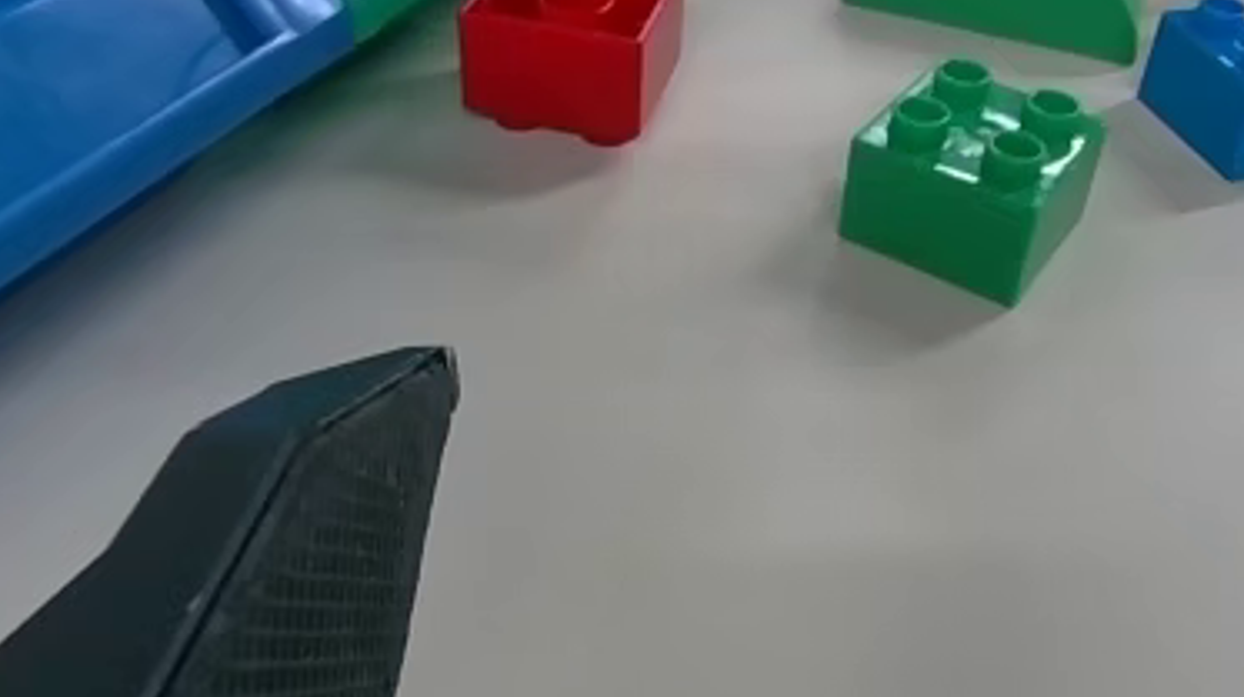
Input: Suppose the red block at x=575, y=28 gets towed away from the small blue block at x=1242, y=95. Which side of the red block at x=575, y=28 is at the front, right or left?
A) right
B) left
Output: B)
Input: If a waterline drawn on the image rose steadily from its bottom edge, which of the red block at x=575, y=28 or the green block at x=965, y=181 would it reach first?
A) the red block
B) the green block
Output: B)
Input: If a pointer landed on the small blue block at x=1242, y=95 when it was meant for the green block at x=965, y=181, which direction would correct it, left or right?
A) left
B) right
Output: A)
Input: Suppose a light puff of air blows the green block at x=965, y=181 slightly toward the camera's left. Do the green block at x=965, y=181 and the red block at x=575, y=28 end up further apart or closer together?
A) closer together
B) further apart
Output: A)
Input: Suppose the gripper picks items starting from the bottom of the frame and working up. Which of the green block at x=965, y=181 or the red block at x=575, y=28 does it pick first?
A) the red block
B) the green block
Output: B)
